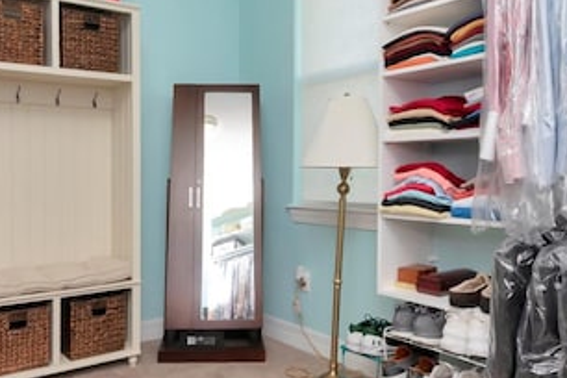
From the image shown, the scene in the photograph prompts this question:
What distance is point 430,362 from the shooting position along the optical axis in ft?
7.19

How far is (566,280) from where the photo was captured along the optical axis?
1.51 m

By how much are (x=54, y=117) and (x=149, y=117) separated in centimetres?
52

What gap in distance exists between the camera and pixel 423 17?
216cm

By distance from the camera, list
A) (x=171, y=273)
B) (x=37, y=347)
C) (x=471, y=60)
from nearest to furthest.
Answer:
(x=471, y=60), (x=37, y=347), (x=171, y=273)

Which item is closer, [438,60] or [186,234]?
[438,60]

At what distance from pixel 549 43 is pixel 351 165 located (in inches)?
32.0

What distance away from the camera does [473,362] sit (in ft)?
6.19

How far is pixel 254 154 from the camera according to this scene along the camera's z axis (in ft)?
9.55

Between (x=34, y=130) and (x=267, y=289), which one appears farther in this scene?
(x=267, y=289)

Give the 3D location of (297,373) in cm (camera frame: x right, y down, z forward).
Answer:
(5, 81, 258)

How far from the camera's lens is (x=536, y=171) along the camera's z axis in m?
1.61

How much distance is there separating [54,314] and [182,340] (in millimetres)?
732

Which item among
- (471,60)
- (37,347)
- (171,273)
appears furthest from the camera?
(171,273)

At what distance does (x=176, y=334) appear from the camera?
291cm

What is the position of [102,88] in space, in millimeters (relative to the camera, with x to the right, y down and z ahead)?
(-895, -498, 2756)

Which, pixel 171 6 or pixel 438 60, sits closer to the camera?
pixel 438 60

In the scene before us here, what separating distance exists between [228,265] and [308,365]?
61cm

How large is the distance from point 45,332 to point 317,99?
1.71 meters

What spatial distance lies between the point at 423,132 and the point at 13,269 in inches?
70.6

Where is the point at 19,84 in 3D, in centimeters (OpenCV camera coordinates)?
(-122, -48, 253)

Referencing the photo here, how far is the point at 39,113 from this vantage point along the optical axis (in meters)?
2.62

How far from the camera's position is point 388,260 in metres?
2.24
